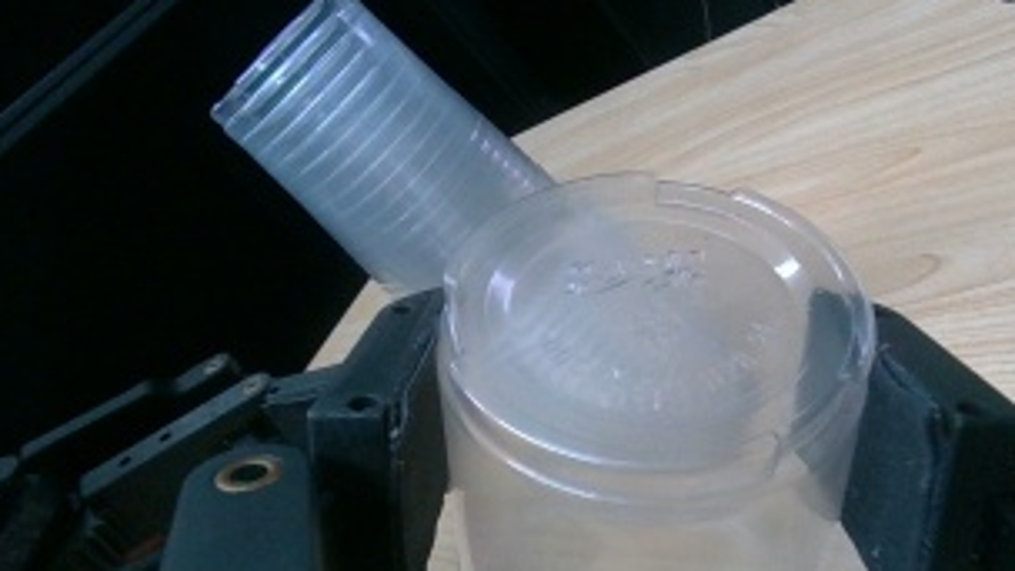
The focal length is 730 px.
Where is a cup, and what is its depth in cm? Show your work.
Location: (656, 338)
Edges: (449, 445), (853, 445)
Span in pixels = 853 - 449 = 404 px
True span ≈ 4.7 cm
Distance = focal length * true span / span in pixels = 730 * 4.7 / 404 = 8.5 cm
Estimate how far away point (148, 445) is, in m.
0.171
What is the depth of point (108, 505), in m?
0.164
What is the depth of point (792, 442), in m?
0.075
